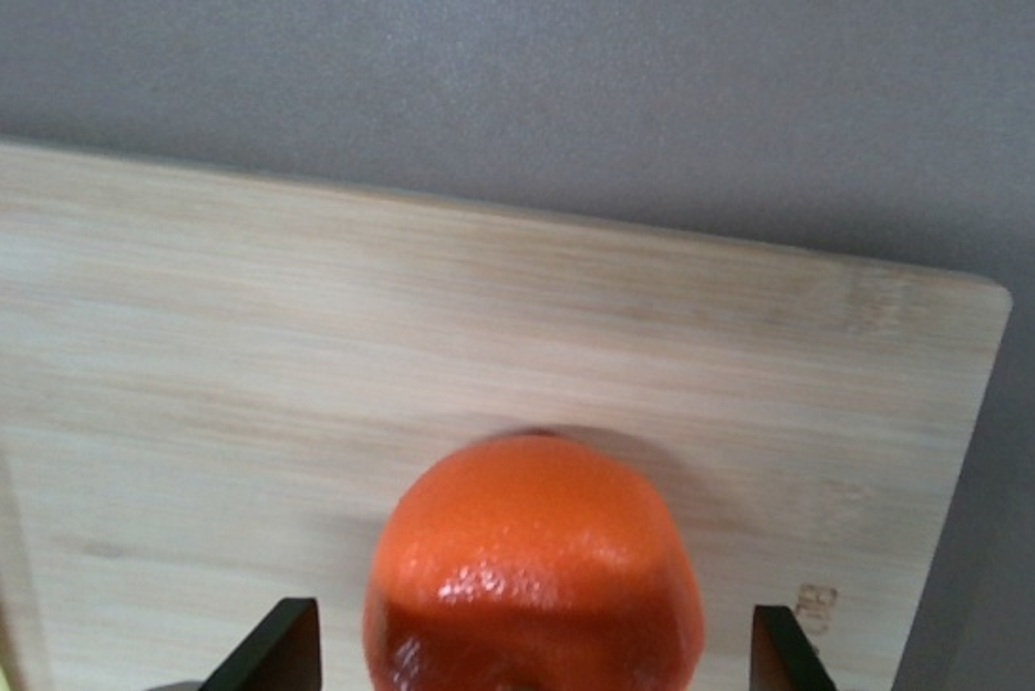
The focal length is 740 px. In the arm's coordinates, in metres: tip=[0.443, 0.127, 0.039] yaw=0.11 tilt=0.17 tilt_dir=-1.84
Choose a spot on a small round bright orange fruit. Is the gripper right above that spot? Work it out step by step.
Small round bright orange fruit: pixel (532, 616)
Spot straight below the gripper: (536, 645)
Gap right in the picture ≈ 0.002 m
Gap up in the picture ≈ 0.019 m
Picture right, in the arm's axes = (cos(yaw), sin(yaw)) = (cos(0.11), sin(0.11)) = (0.994, 0.110)
Picture up, in the arm's axes = (-sin(yaw), cos(yaw)) = (-0.110, 0.994)
Move = gap right × picture right + gap up × picture up = 0.002 × (0.994, 0.110) + 0.019 × (-0.110, 0.994) = (0.000, 0.019) m
Target = tip + move = (0.443, 0.127) + (0.000, 0.019) = (0.443, 0.146) m
Distance to move = √(0.000² + 0.019²) = 0.019 m
Lined up (within 0.02 m)? 0.019 < 0.02, so yes
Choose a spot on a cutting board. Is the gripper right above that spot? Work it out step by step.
Cutting board: pixel (226, 360)
Spot straight below the gripper: (536, 645)
Gap right in the picture ≈ -0.081 m
Gap up in the picture ≈ 0.058 m
Picture right, in the arm's axes = (cos(yaw), sin(yaw)) = (cos(0.11), sin(0.11)) = (0.994, 0.110)
Picture up, in the arm's axes = (-sin(yaw), cos(yaw)) = (-0.110, 0.994)
Move = gap right × picture right + gap up × picture up = -0.081 × (0.994, 0.110) + 0.058 × (-0.110, 0.994) = (-0.087, 0.049) m
Target = tip + move = (0.443, 0.127) + (-0.087, 0.049) = (0.356, 0.176) m
Distance to move = √((-0.087)² + 0.049²) = 0.100 m
Lined up (within 0.02 m)? 0.100 ≥ 0.02, so no
